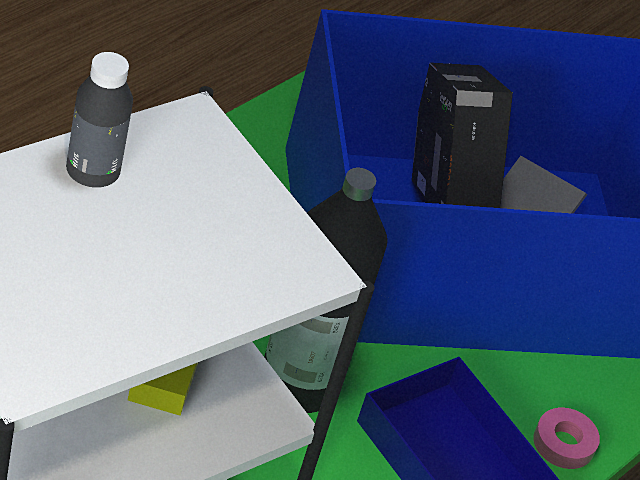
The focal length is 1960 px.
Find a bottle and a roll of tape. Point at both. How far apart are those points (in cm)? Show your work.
Bottle: pixel (100, 123), depth: about 161.2 cm
Roll of tape: pixel (561, 449), depth: about 209.2 cm
Gap in the image plane: about 54.3 cm
Depth gap = 209.2 - 161.2 = 48.0 cm
Distance = sqrt(gap in the image plane^2 + depth gap^2) = sqrt(54.3^2 + 48.0^2) = 72.5 cm
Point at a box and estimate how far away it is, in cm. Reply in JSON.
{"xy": [461, 136], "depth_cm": 212.2}
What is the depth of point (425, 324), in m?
2.153
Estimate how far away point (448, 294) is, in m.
2.119
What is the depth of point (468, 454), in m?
2.082
